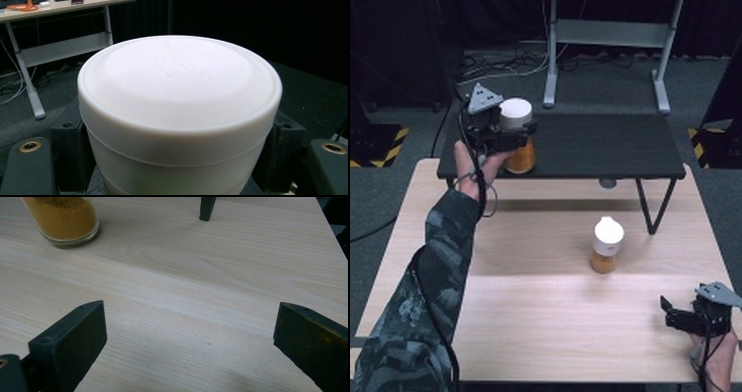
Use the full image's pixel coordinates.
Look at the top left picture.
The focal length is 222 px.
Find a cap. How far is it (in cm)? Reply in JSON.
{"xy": [176, 103], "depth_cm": 5.9}
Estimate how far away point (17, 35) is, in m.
1.596
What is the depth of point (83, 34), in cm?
190.0
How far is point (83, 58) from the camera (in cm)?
230.8
